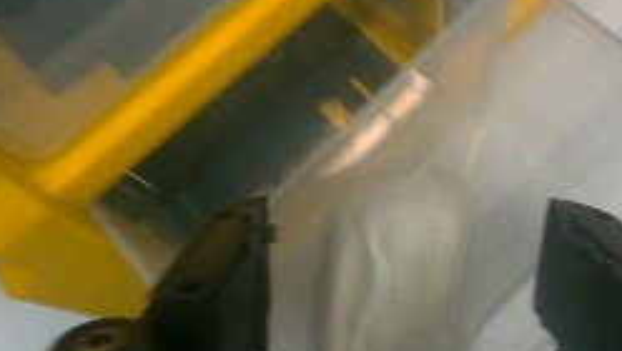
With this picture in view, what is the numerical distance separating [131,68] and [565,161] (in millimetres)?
169

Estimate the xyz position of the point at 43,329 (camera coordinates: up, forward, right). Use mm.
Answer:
(-68, 240, -116)

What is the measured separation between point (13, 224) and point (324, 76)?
15.1 centimetres

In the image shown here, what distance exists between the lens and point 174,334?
72mm

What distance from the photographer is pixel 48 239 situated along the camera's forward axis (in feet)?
0.394

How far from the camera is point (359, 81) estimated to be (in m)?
0.232

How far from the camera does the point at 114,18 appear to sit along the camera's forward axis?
123 millimetres

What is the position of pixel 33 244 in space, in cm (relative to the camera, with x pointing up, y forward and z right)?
(-1.5, 11.8, -5.8)

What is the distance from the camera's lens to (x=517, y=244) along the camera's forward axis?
207 millimetres

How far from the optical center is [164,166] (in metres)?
0.226

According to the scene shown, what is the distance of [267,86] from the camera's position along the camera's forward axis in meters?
0.239

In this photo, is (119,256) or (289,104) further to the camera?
(289,104)

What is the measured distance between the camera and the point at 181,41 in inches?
4.94

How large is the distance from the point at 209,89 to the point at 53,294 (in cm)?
6.2

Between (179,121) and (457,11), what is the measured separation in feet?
0.327

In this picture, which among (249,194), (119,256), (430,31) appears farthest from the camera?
(249,194)

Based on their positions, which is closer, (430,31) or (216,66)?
(216,66)
